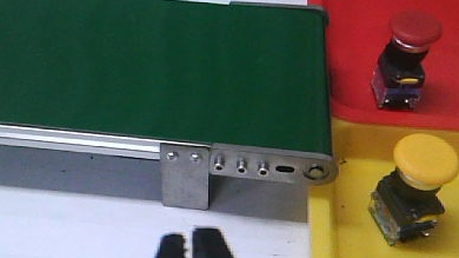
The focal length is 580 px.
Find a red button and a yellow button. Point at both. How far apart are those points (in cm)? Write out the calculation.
Red button: pixel (418, 28), depth ~ 43.1 cm
Yellow button: pixel (426, 158), depth ~ 34.9 cm
Gap across the image ~ 9.4 cm
Depth gap = 43.1 - 34.9 = 8.2 cm
Total distance = sqrt(gap across the image**2 + depth gap**2) = sqrt(9.4**2 + 8.2**2) = 12.5 cm
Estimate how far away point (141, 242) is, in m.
0.400
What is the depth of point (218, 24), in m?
0.449
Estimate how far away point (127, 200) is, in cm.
42.3
